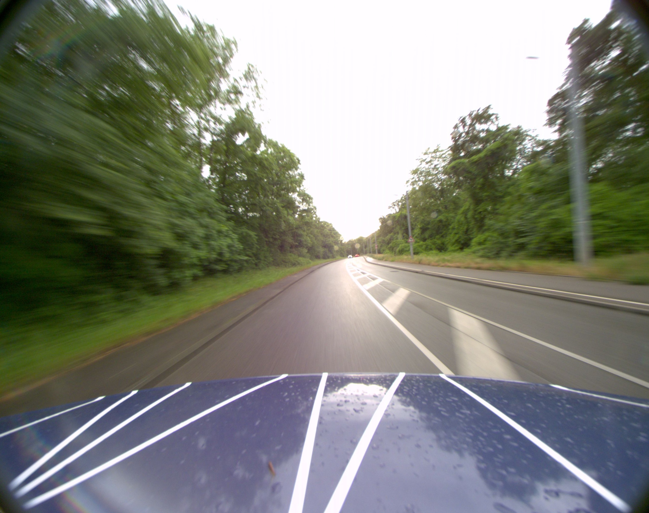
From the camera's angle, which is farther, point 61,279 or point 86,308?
point 86,308

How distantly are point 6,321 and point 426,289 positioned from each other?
12439 millimetres

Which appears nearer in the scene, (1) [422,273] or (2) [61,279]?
(2) [61,279]

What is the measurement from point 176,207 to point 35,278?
596 cm

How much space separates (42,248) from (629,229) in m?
20.7

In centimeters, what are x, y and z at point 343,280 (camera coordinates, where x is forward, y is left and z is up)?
(1532, -122, -143)

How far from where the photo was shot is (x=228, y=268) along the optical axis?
15447 mm

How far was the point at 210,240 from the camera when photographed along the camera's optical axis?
39.8 ft

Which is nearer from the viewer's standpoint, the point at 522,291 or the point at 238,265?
the point at 522,291

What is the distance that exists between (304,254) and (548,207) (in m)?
33.9

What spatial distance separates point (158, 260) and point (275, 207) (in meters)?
11.3

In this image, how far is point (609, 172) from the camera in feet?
46.9

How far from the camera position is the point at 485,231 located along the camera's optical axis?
2573 cm

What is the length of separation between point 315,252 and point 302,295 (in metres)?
44.4

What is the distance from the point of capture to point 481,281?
1113cm

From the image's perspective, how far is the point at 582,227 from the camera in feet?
30.1

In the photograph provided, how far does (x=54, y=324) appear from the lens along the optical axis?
5215 mm

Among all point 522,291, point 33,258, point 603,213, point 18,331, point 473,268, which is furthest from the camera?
point 473,268

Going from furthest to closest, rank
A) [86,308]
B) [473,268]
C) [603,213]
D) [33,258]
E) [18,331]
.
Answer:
[473,268] → [603,213] → [86,308] → [33,258] → [18,331]

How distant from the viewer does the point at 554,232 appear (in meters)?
11.5

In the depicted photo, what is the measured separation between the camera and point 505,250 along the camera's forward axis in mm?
18547

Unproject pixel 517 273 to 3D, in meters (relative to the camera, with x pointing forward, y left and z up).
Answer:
(11.82, -9.92, -0.72)

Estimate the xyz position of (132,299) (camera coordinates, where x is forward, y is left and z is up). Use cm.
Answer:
(709, 602, -125)
